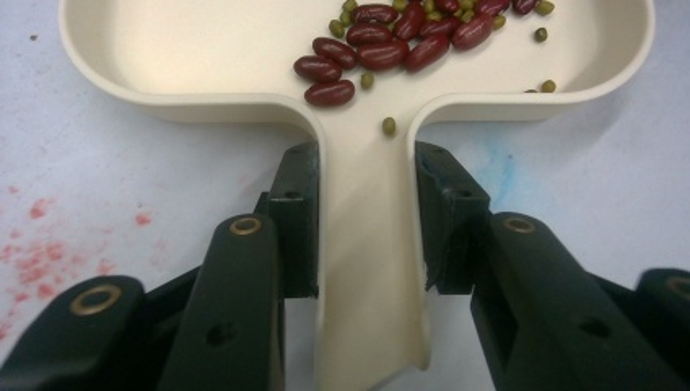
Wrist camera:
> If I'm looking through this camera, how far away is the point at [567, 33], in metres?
Depth: 0.112 metres.
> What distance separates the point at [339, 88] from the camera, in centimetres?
Looks like 10.2 centimetres.
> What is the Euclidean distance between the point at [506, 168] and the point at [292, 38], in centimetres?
The distance is about 8.1 centimetres.
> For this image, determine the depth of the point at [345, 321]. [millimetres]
The camera is 92 millimetres from the point at [345, 321].
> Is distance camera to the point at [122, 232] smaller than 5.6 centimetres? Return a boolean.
false
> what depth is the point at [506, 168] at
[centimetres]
The camera is 11.6 centimetres from the point at [506, 168].
